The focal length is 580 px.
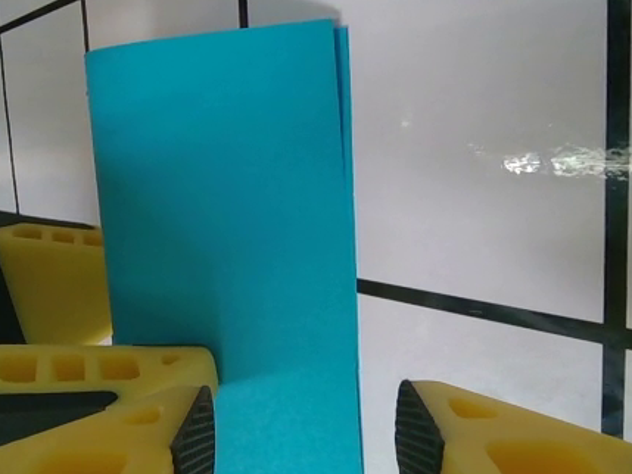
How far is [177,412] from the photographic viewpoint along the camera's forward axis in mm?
80

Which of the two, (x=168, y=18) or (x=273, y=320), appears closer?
(x=273, y=320)

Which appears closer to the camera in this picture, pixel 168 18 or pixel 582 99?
pixel 582 99

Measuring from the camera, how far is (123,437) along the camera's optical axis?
0.073m

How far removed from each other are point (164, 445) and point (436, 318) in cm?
8.1

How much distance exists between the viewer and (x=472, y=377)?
13.4cm

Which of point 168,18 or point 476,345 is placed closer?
point 476,345

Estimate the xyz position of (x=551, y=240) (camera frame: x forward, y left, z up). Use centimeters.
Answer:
(11.6, -4.6, -0.1)

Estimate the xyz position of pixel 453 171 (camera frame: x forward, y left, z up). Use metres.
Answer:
(0.128, -0.030, 0.014)

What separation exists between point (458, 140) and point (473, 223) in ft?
0.059

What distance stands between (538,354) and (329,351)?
0.190 ft

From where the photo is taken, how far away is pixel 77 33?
0.234 meters

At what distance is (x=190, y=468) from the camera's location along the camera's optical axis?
0.272 ft

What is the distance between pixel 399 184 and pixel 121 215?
81 mm

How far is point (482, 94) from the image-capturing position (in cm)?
12.0

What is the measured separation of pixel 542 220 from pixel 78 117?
20.1cm

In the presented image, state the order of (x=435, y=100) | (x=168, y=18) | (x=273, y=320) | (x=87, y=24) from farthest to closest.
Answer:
(x=87, y=24), (x=168, y=18), (x=273, y=320), (x=435, y=100)

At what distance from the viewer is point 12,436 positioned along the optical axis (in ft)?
0.399

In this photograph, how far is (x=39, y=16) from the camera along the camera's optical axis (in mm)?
258

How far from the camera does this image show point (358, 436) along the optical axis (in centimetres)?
16.4

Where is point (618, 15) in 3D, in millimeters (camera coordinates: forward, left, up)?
(100, -53, 39)

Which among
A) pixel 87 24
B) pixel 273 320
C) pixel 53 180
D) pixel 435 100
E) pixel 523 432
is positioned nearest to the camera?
pixel 523 432

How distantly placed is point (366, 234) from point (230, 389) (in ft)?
0.203
